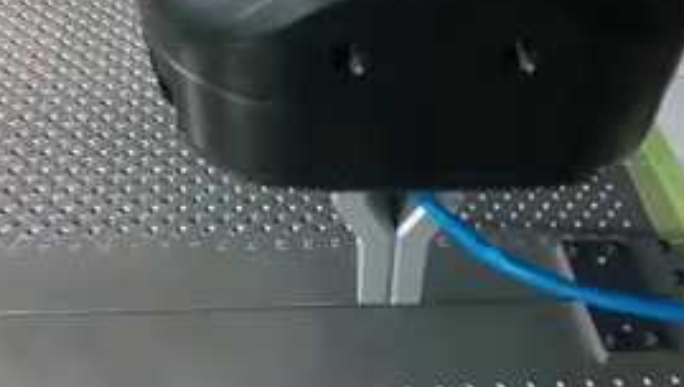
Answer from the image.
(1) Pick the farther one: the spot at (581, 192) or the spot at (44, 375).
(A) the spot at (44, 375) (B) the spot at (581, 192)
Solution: (B)
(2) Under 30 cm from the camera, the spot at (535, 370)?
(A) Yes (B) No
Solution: (B)
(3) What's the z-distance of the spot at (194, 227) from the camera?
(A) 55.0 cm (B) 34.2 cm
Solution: (A)
